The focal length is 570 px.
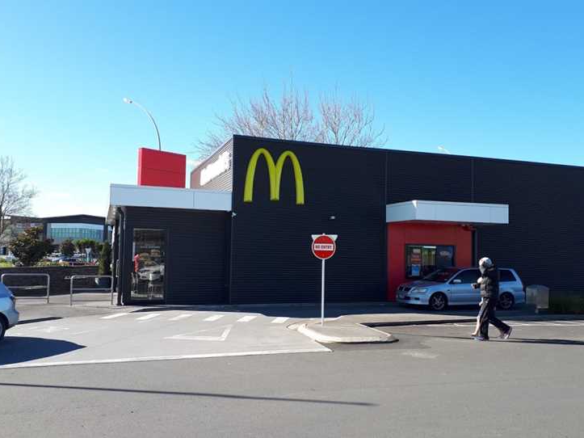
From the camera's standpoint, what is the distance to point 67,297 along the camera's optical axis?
78.5 feet

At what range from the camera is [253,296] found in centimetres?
2050

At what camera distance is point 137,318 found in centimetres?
1639

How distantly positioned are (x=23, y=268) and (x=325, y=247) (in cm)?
1907

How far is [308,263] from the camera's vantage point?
21.2 meters

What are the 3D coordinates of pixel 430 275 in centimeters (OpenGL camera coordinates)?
(495, -200, -2021)

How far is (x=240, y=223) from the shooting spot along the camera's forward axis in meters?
20.4

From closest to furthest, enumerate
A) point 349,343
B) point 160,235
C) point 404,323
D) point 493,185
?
point 349,343
point 404,323
point 160,235
point 493,185

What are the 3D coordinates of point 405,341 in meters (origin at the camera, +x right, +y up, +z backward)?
(2.49, -2.69, -12.47)

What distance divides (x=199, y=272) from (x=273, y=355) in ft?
33.6

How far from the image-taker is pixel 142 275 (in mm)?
20002

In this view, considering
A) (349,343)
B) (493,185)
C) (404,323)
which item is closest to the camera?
(349,343)

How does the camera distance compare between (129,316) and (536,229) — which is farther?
(536,229)

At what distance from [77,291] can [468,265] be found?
724 inches

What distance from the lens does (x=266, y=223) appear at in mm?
20770

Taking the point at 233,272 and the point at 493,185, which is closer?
the point at 233,272

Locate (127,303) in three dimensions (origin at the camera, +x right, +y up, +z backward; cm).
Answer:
(-569, -292, -1978)

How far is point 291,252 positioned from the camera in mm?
20957

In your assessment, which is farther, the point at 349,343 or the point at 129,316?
the point at 129,316

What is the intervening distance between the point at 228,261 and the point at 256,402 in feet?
44.5

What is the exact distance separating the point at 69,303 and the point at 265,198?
305 inches

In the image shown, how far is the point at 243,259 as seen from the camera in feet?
66.9

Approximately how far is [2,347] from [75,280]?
1817 cm
